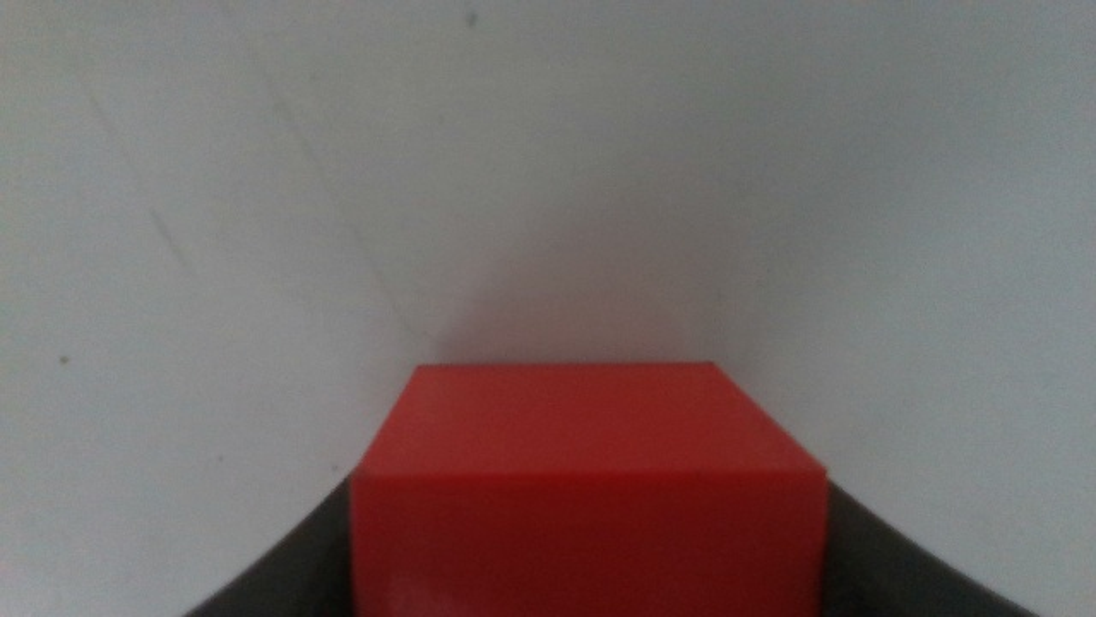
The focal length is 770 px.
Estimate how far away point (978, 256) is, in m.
0.149
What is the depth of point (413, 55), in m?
0.129
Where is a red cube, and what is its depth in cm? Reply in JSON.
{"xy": [576, 489], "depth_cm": 9.2}
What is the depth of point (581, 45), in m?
0.132
